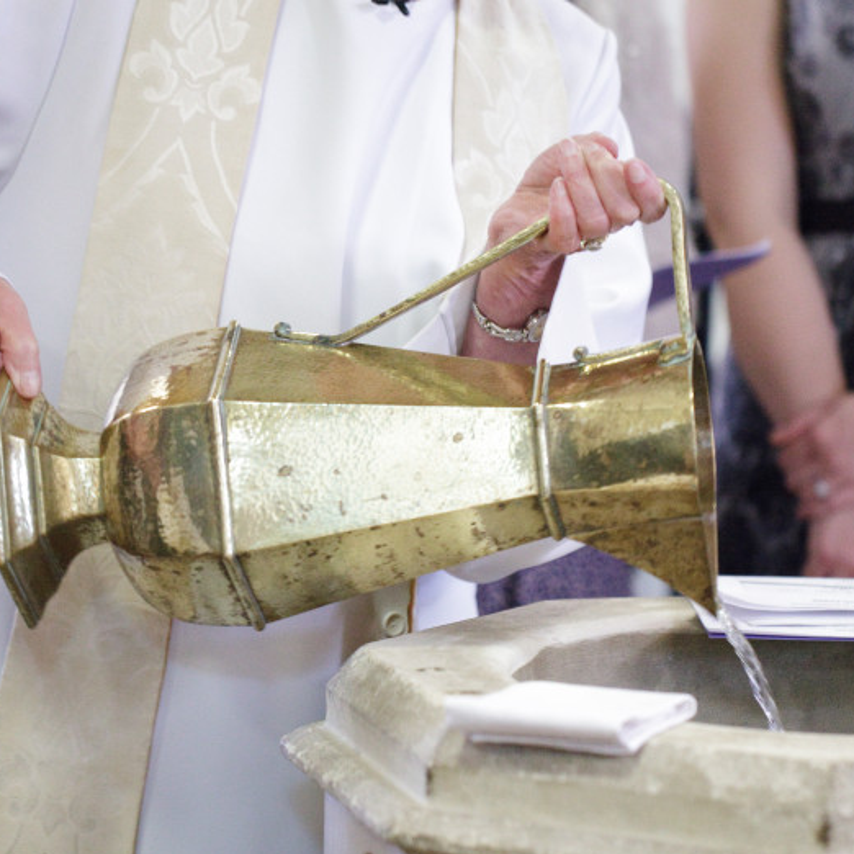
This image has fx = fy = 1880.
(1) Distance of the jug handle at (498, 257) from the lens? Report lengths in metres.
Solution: 0.844 m or so.
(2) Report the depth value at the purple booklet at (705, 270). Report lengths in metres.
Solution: Roughly 1.369 m from the viewpoint.
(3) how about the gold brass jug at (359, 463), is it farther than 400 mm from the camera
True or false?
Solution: True
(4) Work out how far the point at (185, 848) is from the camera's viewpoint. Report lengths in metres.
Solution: Around 0.974 m.
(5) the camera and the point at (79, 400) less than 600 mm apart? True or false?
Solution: False
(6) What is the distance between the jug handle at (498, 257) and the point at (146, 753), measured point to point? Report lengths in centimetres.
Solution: Around 32.4 cm, point to point.
